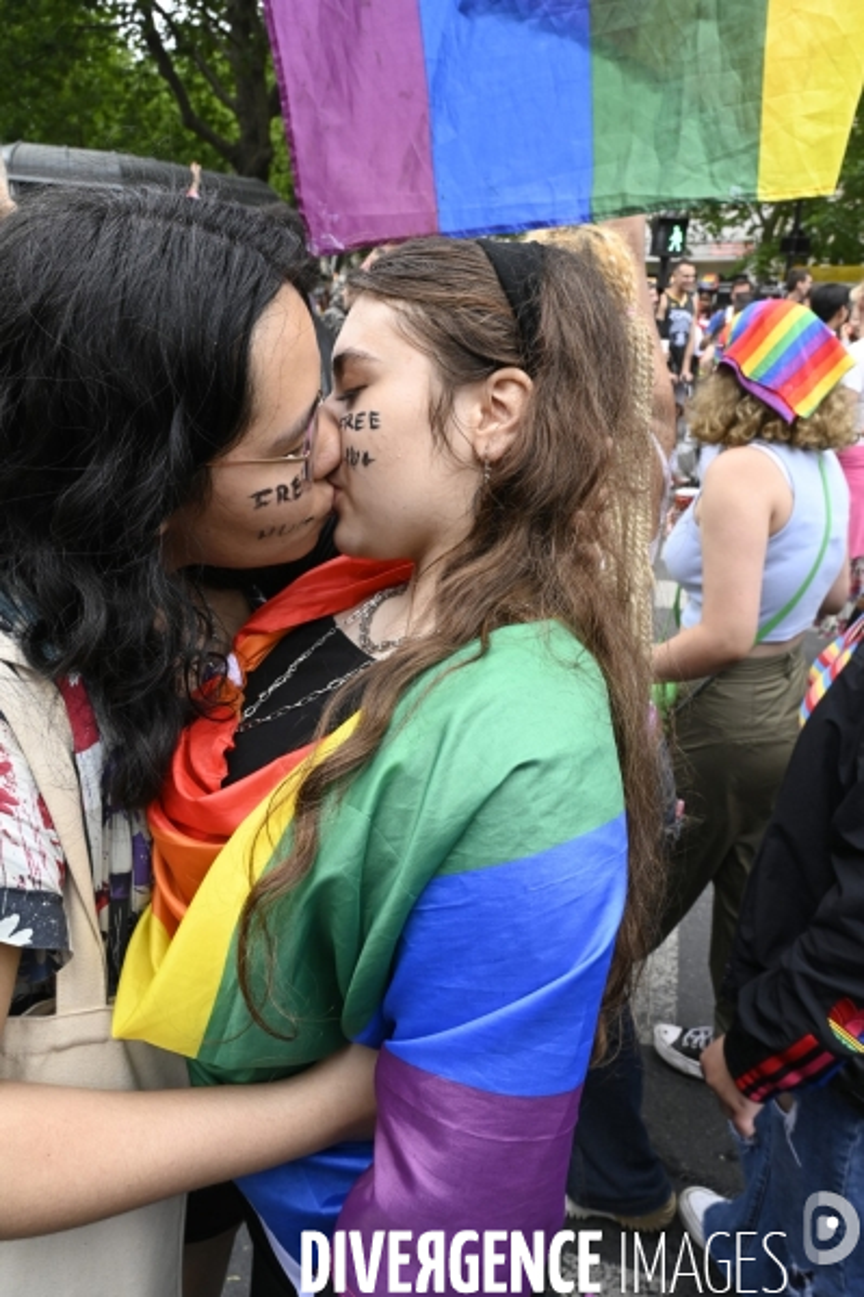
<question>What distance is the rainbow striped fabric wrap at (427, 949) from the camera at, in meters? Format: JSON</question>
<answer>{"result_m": 1.22}</answer>
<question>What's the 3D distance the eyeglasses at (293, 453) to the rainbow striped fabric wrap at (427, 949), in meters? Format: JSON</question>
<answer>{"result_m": 0.46}</answer>
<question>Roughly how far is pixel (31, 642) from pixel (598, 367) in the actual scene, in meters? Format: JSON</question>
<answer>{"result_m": 0.55}</answer>
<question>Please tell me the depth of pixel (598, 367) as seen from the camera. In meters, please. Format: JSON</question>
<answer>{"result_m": 1.43}</answer>
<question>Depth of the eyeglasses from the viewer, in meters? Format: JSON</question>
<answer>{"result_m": 1.40}</answer>
